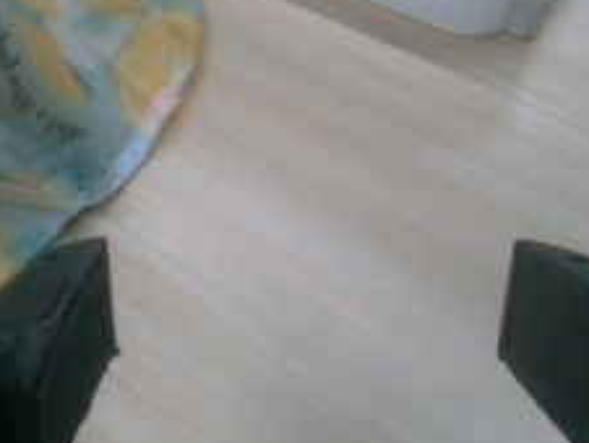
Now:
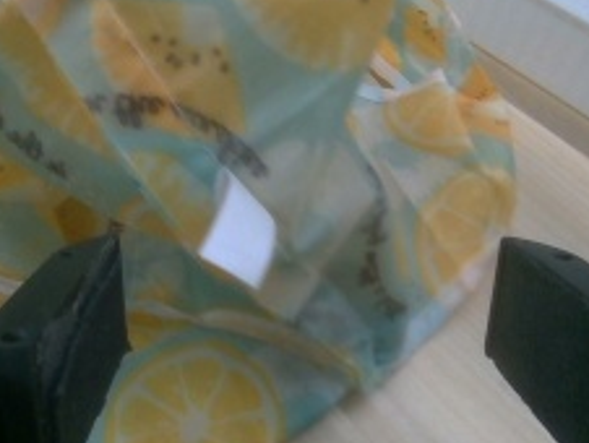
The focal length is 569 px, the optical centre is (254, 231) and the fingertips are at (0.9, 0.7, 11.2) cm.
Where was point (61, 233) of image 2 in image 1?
out of view
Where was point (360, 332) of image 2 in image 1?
[44, 158]
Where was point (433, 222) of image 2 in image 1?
[126, 69]
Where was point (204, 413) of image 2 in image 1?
out of view
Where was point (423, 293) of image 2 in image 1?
[126, 128]
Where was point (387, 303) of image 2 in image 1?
[57, 126]
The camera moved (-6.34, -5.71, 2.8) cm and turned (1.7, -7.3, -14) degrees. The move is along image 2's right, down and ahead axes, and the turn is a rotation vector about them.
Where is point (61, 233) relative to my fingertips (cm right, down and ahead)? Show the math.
In image 1: out of view, so can't triangulate
Estimated depth ≈ 15.3 cm
Right of the camera = (x − centre x) × depth ÷ focal length = (61 − 254) × 15.3 ÷ 569 = -5.2 cm
Down from the camera = (y − centre y) × depth ÷ focal length = (233 − 231) × 15.3 ÷ 569 = 0.1 cm
From the fingertips = (right, down, depth) − fingertips = (-5.2, 0.1, 15.3) − (0.9, 0.7, 11.2) = (-6.1, -0.6, 4.1) cm
Between the fingers? no
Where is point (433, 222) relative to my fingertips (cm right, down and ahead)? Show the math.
In image 1: (126, 69)
Lens distortion: small
Corrected for the turn = (126, 69) rotated by (-1.7, 7.3, 14) degrees = (240, 73)
Disparity in x = 240 − 433 = -193 px
Pixels from centre = 240 − 254 = -14 px
Depth = (focal length × move right − pixels from centre × move ahead) ÷ disparity = (569 × (-6.34) − (-14) × 2.8) ÷ (-193) = (-3607.46 − (-39.2)) ÷ (-193) = -3568.26 ÷ (-193) = 18.5 cm
Right of the camera = (x − centre x) × depth ÷ focal length = (433 − 254) × 18.5 ÷ 569 = 5.8 cm
Down from the camera = (y − centre y) × depth ÷ focal length = (222 − 231) × 18.5 ÷ 569 = -0.3 cm
From the fingertips = (right, down, depth) − fingertips = (5.8, -0.3, 18.5) − (0.9, 0.7, 11.2) = (4.9, -1.0, 7.3) cm
Between the fingers? no
